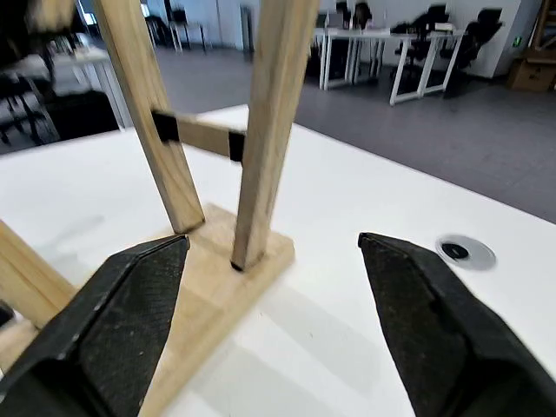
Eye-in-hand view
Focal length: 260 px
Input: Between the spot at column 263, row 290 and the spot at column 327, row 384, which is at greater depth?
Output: spot at column 263, row 290
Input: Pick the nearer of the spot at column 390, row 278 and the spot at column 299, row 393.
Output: spot at column 390, row 278
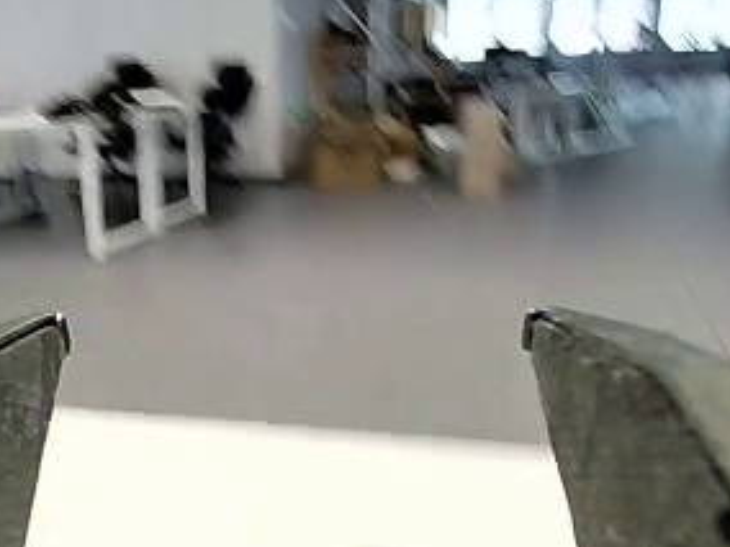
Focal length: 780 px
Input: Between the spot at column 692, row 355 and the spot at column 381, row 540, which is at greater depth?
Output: spot at column 381, row 540
